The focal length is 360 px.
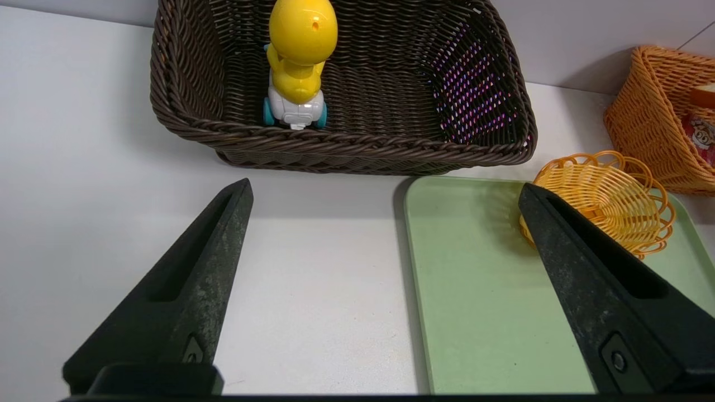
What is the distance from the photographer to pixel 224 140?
23.0 centimetres

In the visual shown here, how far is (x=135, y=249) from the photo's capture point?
28.0 cm

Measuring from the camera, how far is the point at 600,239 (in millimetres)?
91

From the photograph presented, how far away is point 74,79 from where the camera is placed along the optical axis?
0.329 m

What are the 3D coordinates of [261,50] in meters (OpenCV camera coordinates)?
(-0.100, -0.160, 0.375)

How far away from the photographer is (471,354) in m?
0.309

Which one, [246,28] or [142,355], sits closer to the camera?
[142,355]

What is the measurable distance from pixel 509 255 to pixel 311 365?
221mm

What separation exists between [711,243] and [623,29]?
292 millimetres

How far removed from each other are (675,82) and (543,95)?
0.580 ft

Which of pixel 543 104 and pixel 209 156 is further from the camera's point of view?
pixel 543 104

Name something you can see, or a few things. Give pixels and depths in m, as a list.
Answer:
- yellow chick toy [299, 62]: 0.279 m
- small round yellow basket [609, 196]: 0.405 m

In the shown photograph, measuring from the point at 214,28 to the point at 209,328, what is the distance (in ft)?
1.068

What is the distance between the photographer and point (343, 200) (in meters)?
0.345

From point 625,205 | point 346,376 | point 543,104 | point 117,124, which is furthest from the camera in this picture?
point 543,104

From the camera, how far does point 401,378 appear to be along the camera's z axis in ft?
0.947

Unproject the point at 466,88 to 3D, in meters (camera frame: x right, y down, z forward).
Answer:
(0.115, -0.120, 0.375)

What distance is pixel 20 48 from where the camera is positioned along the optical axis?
0.328 m
